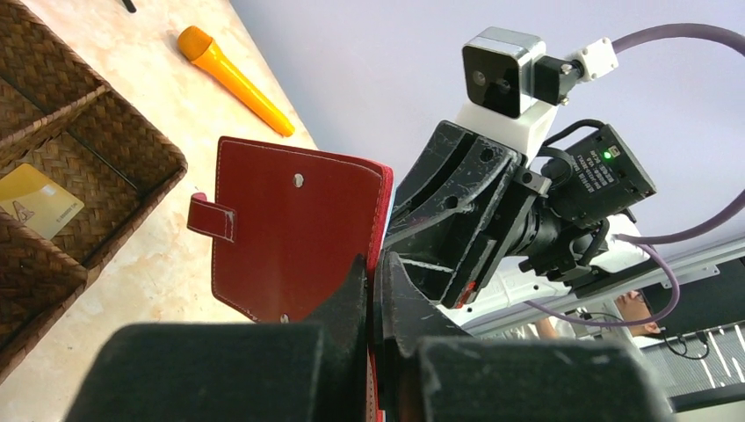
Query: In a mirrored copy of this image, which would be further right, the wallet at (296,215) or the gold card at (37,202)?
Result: The gold card.
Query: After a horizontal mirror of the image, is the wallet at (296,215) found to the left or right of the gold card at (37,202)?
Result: Left.
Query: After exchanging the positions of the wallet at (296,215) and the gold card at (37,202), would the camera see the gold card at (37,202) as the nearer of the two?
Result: Yes.
